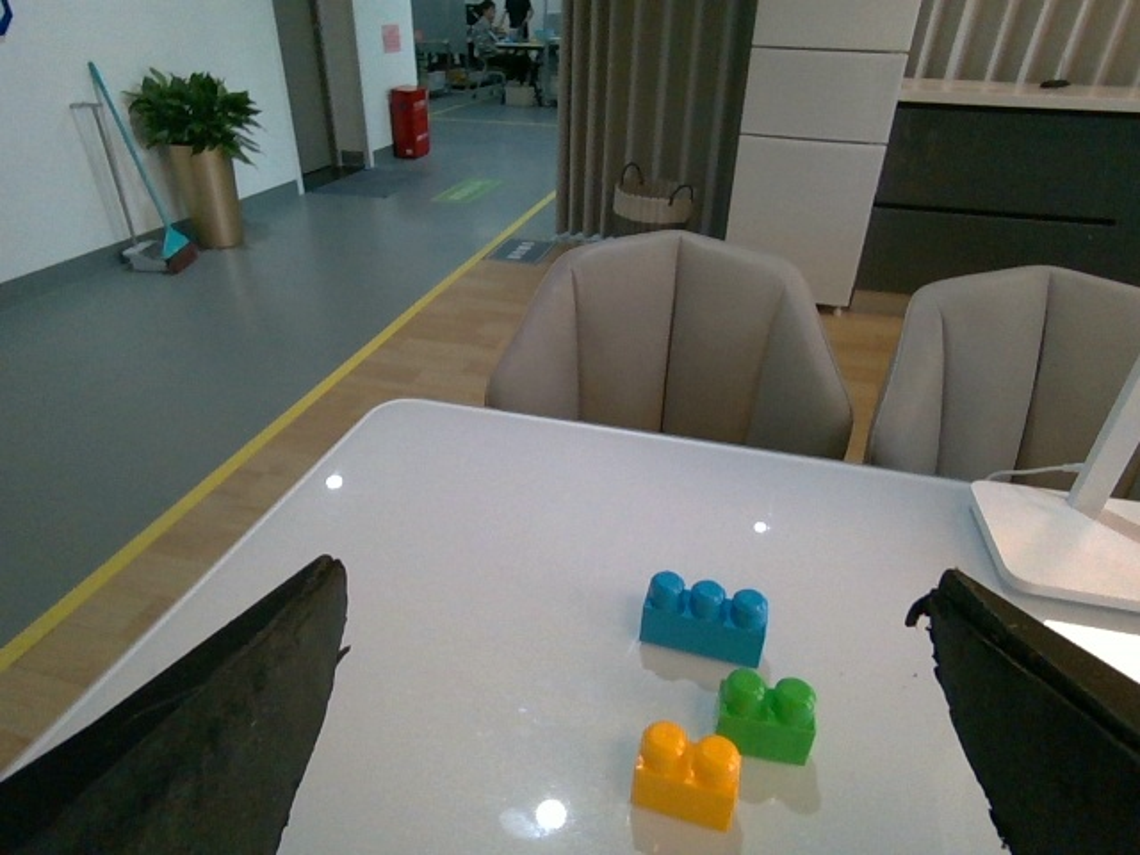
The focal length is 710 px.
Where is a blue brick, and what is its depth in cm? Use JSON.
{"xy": [699, 622], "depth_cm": 54.5}
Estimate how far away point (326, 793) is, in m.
0.463
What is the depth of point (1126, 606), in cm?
63.1
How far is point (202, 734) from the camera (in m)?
0.068
